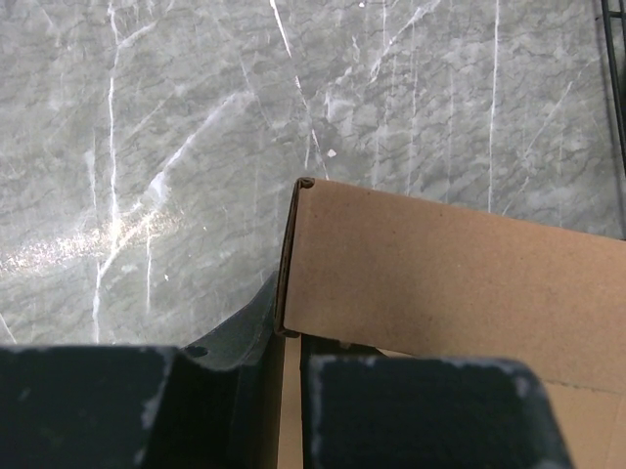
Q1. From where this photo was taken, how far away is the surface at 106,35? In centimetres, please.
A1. 24.3 centimetres

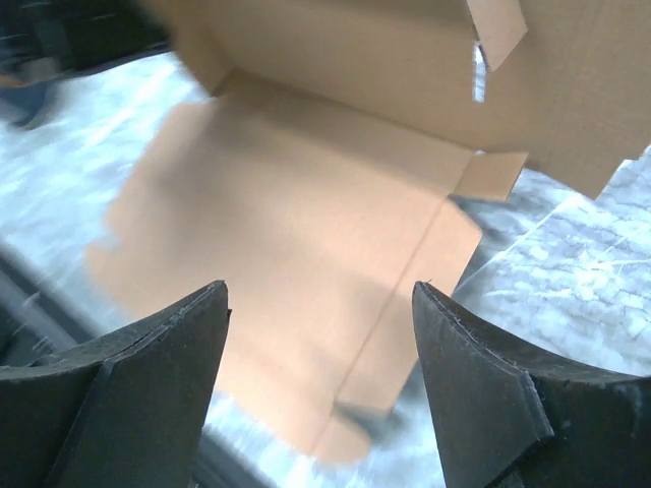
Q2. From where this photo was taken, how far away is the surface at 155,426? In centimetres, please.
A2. 9.0 centimetres

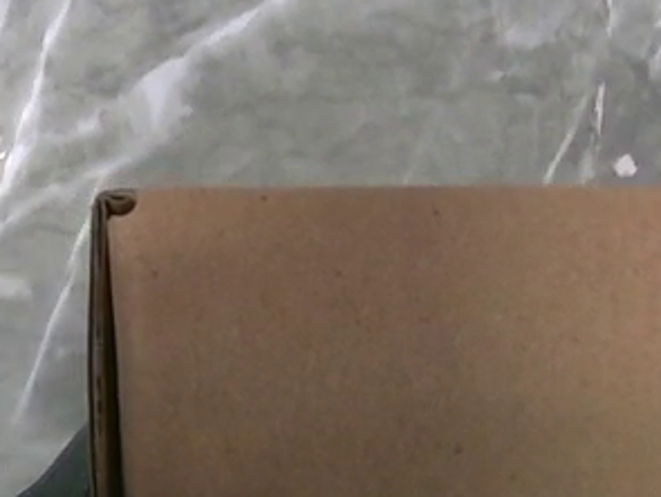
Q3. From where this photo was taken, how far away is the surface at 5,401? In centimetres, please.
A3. 18.8 centimetres

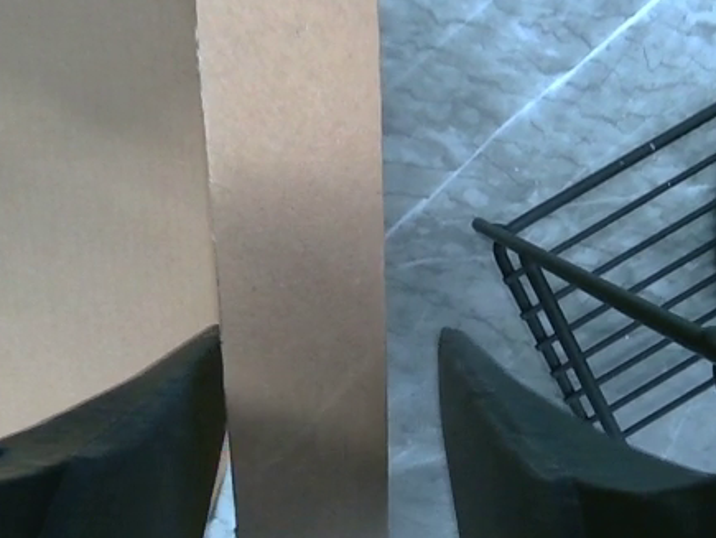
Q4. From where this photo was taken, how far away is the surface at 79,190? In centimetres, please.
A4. 23.1 centimetres

